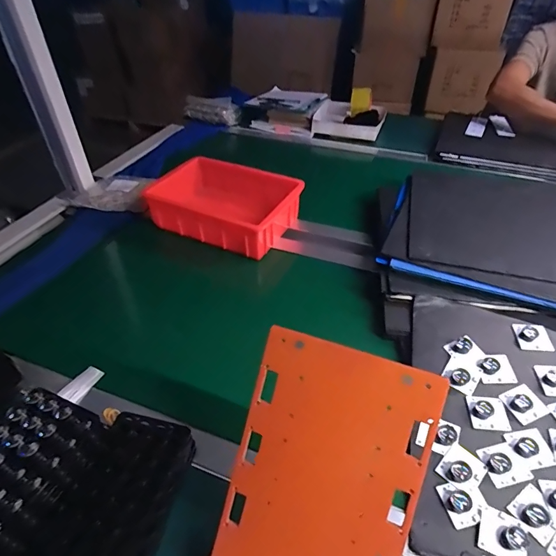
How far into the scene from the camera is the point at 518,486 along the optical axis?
17.76 inches

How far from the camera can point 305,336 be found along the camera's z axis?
36.2cm

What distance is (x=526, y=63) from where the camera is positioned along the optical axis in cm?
110.5

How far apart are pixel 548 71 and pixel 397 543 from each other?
136.3 cm

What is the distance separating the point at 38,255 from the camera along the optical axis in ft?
2.641

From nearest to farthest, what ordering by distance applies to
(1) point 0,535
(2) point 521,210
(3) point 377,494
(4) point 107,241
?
(3) point 377,494, (1) point 0,535, (2) point 521,210, (4) point 107,241

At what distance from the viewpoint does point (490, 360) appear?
0.551 meters

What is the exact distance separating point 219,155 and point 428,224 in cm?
72.6

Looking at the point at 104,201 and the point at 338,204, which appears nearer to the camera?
the point at 104,201

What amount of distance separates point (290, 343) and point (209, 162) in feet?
2.060

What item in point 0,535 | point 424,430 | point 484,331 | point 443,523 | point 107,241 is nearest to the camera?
point 0,535

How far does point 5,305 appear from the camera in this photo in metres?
0.702

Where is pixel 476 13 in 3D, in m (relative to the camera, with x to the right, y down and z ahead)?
(0.912, -1.216, 1.794)

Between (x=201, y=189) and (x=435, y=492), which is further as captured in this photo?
(x=201, y=189)

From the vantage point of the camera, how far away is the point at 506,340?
1.919 feet

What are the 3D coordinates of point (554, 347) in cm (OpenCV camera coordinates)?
(40.7, 10.3, 57.6)

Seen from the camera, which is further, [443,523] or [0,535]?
[443,523]

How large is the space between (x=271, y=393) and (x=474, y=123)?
3.638 feet

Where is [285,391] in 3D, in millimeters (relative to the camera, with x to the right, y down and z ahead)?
(7, 106, 364)

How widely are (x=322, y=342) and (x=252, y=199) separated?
575 mm

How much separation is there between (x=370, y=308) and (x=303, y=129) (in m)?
0.730

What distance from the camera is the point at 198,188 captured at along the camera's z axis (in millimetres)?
855

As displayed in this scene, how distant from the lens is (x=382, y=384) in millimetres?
335
